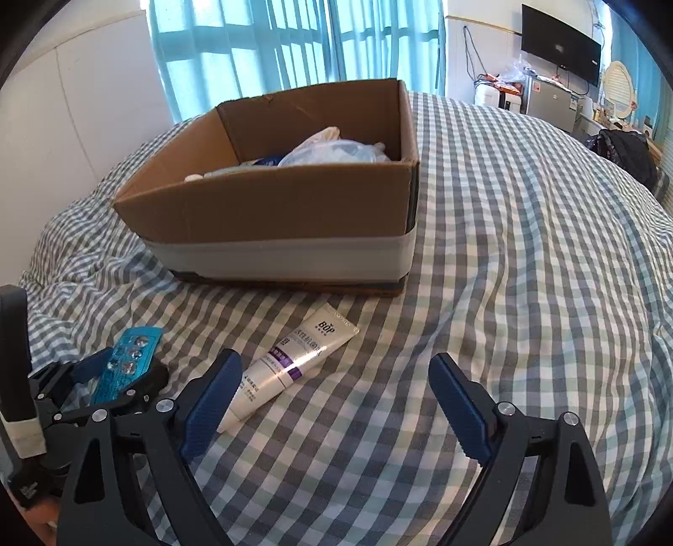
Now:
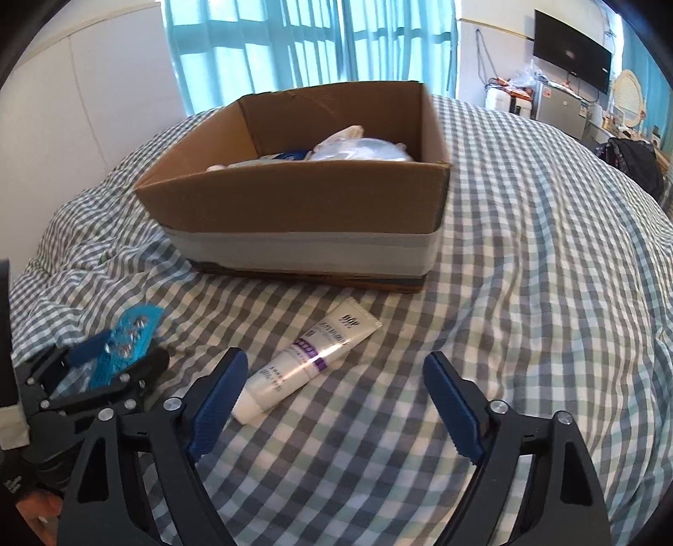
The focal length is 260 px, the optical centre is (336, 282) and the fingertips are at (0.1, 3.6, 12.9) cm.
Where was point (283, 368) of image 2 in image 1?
[258, 377]
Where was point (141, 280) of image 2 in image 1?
[126, 292]
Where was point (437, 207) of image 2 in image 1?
[407, 207]
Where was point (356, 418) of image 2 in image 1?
[331, 428]
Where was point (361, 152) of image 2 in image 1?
[334, 154]
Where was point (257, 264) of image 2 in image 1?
[235, 273]
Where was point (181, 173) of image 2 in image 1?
[160, 184]
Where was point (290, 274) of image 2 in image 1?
[267, 282]
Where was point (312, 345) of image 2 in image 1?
[286, 353]
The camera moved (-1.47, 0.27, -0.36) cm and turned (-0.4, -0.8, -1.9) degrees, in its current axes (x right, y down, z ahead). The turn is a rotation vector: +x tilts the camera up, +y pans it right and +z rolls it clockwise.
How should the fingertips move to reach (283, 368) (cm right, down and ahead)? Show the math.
In image 1: (258, 377)
Lens distortion: too large to triangulate
Estimated depth: about 14.5 cm
Right of the camera: about -3.1 cm
Down from the camera: about 5.1 cm
From the fingertips = (right, down, depth) - fingertips = (-3.1, 5.1, 14.5) - (0.1, 3.6, 12.9) = (-3.2, 1.5, 1.6) cm
Between the fingers? maybe
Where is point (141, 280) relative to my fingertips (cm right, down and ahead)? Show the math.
In image 1: (126, 292)
Lens distortion: too large to triangulate
Estimated depth: about 20.9 cm
Right of the camera: about -19.7 cm
Down from the camera: about -0.1 cm
From the fingertips = (right, down, depth) - fingertips = (-19.7, -0.1, 20.9) - (0.1, 3.6, 12.9) = (-19.8, -3.7, 8.0) cm
Between the fingers? no
